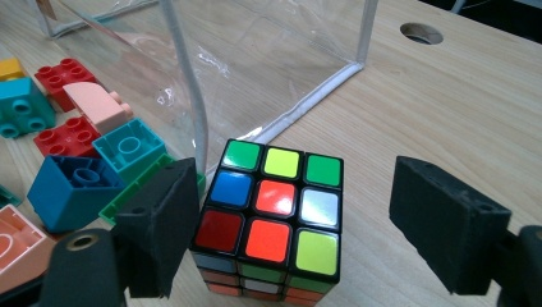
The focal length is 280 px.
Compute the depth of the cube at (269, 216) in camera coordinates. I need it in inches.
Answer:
The distance between the lens and the cube at (269, 216) is 4.2in.
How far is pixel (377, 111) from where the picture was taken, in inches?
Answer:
Pixel (377, 111) appears at a camera distance of 9.2in.
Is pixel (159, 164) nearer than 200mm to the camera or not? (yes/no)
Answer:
Yes
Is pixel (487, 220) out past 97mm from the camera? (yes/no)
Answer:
No
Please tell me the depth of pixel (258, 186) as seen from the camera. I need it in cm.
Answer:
From where the picture was taken, pixel (258, 186) is about 11.6cm away.
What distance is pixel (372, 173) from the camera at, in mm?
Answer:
The distance between the lens and pixel (372, 173) is 195mm.
